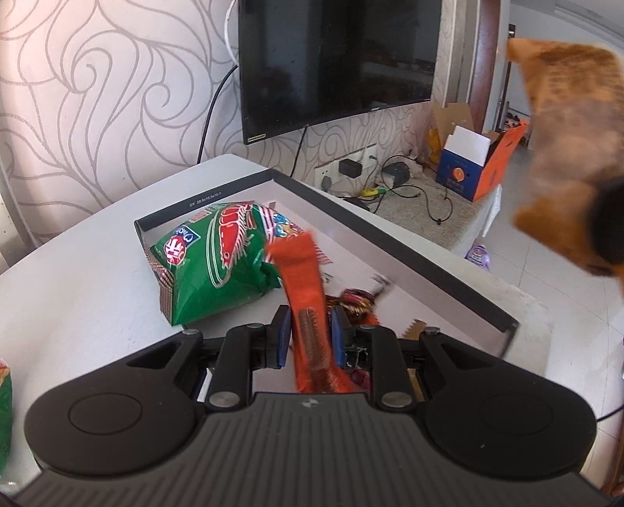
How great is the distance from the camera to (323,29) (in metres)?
0.51

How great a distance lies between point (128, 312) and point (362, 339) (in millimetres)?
213

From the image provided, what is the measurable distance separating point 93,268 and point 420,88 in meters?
1.16

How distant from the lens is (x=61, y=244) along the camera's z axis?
28.2 cm

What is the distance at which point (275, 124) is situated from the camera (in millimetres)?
562

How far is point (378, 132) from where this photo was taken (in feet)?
3.39

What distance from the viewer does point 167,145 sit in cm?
48.6

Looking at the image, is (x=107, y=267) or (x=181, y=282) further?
(x=107, y=267)

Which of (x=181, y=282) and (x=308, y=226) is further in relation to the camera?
(x=308, y=226)

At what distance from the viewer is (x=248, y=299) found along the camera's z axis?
0.669 ft

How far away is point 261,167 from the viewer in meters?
0.43

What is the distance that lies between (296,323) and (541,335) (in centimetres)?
23.1

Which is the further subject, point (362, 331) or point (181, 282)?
point (181, 282)

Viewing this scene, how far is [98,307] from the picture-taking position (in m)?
0.22

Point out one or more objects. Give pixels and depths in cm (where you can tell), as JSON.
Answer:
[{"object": "dark-rimmed tray", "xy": [393, 249], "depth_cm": 24.0}, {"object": "tan zigzag-edged wrapper", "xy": [415, 327]}, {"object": "long orange snack bar", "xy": [306, 307], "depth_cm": 15.4}, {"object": "green shrimp-chip bag", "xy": [218, 261], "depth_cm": 17.4}, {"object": "white table", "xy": [78, 296], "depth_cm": 22.2}]

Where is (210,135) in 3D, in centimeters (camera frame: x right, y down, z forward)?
(-20.9, -22.8, 54.6)

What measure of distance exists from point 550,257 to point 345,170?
6.003 feet

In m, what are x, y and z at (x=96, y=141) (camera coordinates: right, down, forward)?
(-0.365, -0.177, 0.371)
